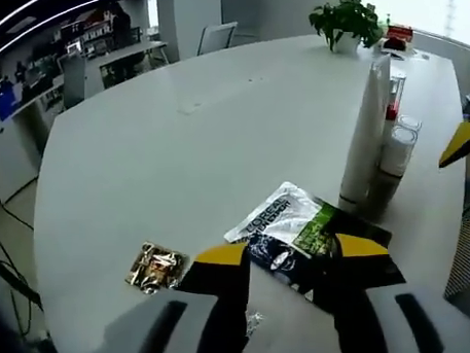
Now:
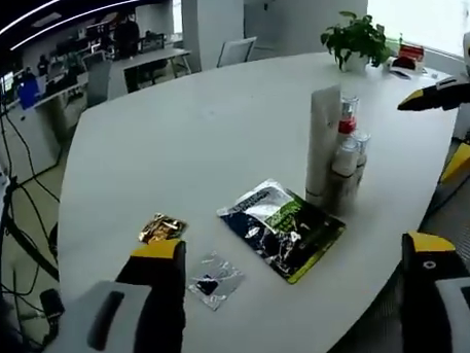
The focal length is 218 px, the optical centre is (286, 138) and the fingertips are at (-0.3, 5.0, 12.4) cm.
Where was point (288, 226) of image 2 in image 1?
[323, 246]
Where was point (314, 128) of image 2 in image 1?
[365, 116]
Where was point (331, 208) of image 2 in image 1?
[372, 215]
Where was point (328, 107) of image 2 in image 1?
[382, 88]
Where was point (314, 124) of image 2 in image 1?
[365, 111]
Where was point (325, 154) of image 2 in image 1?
[374, 150]
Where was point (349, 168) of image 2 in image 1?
[403, 166]
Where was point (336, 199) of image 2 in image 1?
[382, 204]
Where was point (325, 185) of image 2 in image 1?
[367, 188]
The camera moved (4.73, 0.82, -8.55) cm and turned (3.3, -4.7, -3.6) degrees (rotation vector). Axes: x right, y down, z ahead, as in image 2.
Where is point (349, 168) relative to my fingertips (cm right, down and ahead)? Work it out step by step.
In image 1: (403, 166)
Lens distortion: too large to triangulate
Estimated depth ≈ 26.2 cm
Right of the camera ≈ 7.9 cm
Down from the camera ≈ 3.7 cm
From the fingertips = (right, down, depth) − fingertips = (7.9, 3.7, 26.2) − (-0.3, 5.0, 12.4) = (8.2, -1.3, 13.8) cm
Would the fingertips close on that exact spot? no
